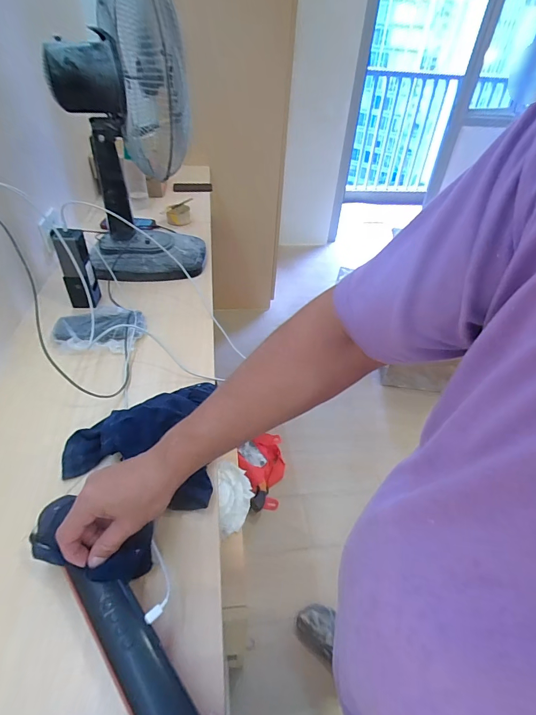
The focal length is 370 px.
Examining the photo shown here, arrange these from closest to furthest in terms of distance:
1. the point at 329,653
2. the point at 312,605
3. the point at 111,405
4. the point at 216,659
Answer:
1. the point at 216,659
2. the point at 111,405
3. the point at 329,653
4. the point at 312,605

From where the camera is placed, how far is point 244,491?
85.1 cm

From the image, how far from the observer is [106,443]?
528 millimetres

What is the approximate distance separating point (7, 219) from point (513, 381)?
0.988 m

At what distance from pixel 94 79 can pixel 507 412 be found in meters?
0.896

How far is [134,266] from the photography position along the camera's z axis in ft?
3.086

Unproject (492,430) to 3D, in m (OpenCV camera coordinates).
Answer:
(0.120, 0.039, 0.199)

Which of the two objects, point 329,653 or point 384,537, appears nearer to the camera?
point 384,537

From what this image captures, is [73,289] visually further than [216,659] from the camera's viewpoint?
Yes

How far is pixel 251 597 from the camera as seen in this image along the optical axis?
1.158 meters

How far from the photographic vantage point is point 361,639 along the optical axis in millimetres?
275

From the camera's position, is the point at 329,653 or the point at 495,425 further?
the point at 329,653

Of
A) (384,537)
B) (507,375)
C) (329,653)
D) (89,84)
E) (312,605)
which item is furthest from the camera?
(312,605)

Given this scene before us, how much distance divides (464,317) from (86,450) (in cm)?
53.1

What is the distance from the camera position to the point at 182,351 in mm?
792

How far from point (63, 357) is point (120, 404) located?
17.1cm

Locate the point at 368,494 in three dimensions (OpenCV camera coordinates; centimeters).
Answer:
(39.5, 53.7, 145.4)

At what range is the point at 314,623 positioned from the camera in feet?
3.614

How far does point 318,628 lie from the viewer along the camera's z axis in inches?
42.83

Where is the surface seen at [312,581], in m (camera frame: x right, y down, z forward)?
(0.147, 0.746, 1.238)

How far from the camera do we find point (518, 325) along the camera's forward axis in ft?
0.605

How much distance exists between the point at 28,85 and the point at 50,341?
2.265ft

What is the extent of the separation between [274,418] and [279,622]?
1.066m
